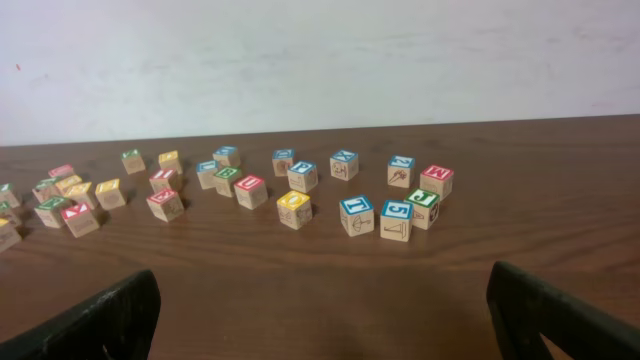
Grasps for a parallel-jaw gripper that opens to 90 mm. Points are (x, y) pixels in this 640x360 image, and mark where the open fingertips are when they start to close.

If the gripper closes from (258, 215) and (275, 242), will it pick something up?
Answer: No

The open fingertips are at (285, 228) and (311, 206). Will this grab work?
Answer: Yes

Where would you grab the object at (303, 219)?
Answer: [[279, 228], [313, 205]]

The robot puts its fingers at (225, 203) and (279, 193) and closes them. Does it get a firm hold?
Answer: Yes

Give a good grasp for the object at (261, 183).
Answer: [[236, 210], [267, 185]]

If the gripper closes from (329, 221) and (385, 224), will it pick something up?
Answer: No

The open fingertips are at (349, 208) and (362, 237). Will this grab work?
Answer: Yes

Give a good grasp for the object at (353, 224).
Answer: [[327, 224], [379, 210]]

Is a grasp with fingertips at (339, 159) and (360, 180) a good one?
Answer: Yes

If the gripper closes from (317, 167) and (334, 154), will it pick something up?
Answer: No

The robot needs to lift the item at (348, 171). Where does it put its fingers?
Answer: [[326, 173], [363, 168]]

